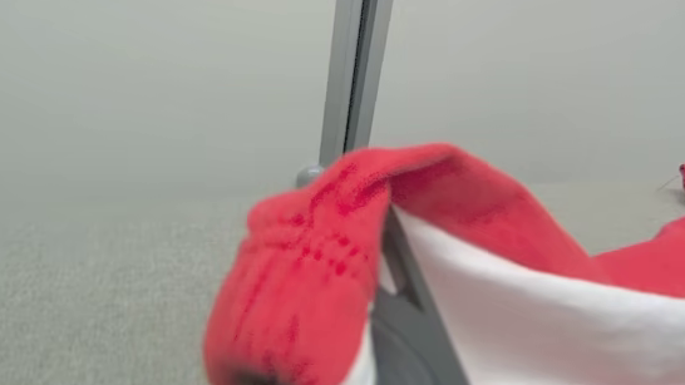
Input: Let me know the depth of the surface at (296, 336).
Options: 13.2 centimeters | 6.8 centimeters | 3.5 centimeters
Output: 6.8 centimeters
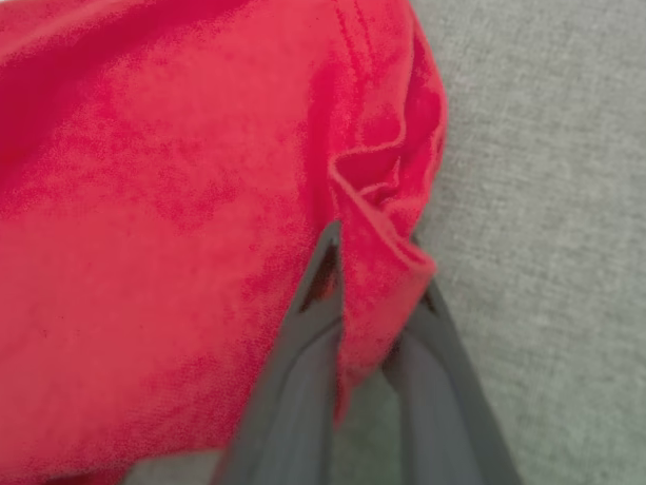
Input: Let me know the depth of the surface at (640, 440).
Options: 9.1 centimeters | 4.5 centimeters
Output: 9.1 centimeters
